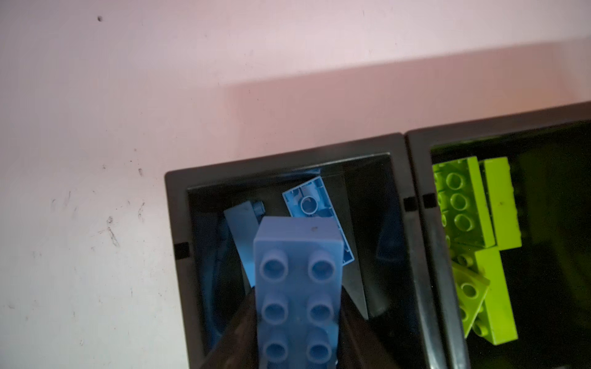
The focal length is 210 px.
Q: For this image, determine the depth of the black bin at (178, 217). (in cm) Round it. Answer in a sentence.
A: Relative to the camera, the black bin at (178, 217) sits at a depth of 10 cm.
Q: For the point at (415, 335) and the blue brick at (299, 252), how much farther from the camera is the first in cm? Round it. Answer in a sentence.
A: The point at (415, 335) is more remote from the camera than the blue brick at (299, 252) by 3 cm.
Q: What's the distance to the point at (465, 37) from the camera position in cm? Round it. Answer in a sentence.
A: Looking through the camera, the point at (465, 37) is about 20 cm away.
